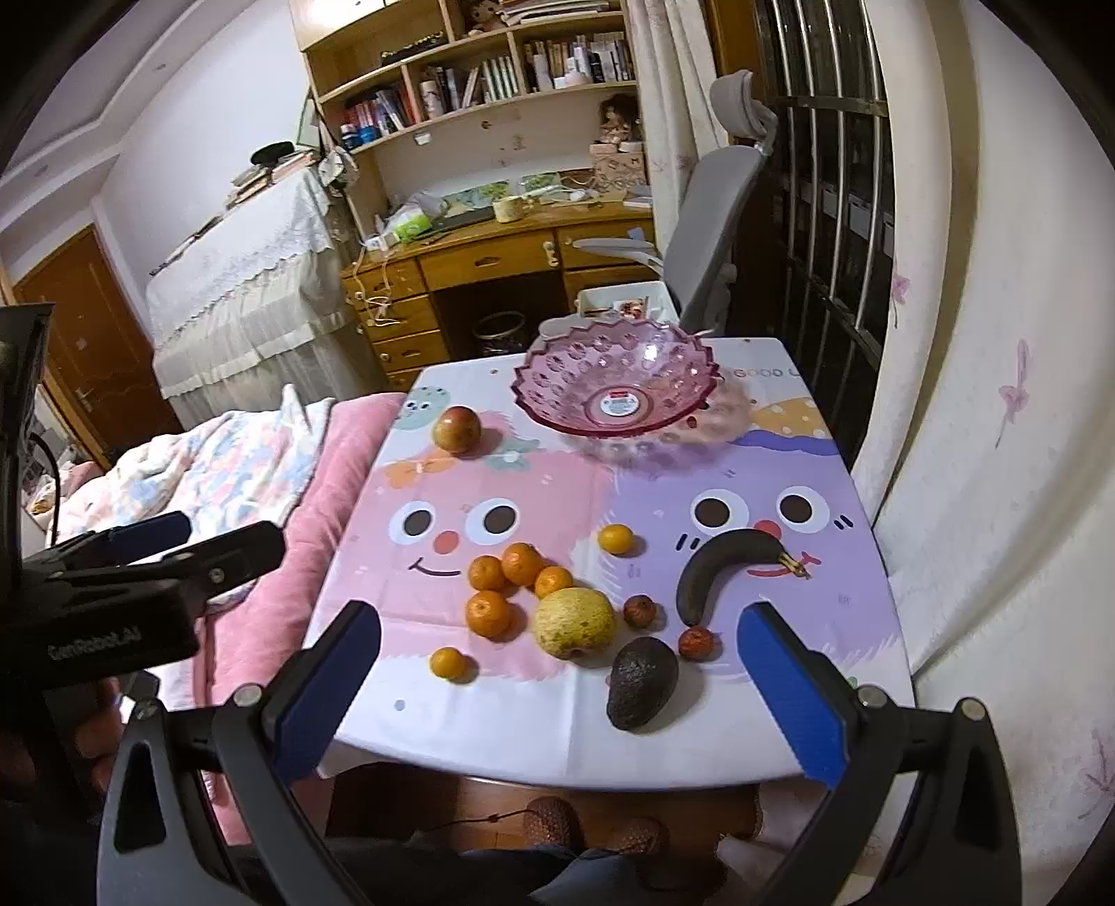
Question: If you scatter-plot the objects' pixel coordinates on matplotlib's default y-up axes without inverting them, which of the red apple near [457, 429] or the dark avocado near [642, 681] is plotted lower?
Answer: the red apple

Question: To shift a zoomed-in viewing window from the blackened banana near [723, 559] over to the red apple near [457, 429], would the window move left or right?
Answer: left

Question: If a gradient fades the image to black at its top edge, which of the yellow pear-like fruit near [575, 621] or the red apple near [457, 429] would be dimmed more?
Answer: the red apple

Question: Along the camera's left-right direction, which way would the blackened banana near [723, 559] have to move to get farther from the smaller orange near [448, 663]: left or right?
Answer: right

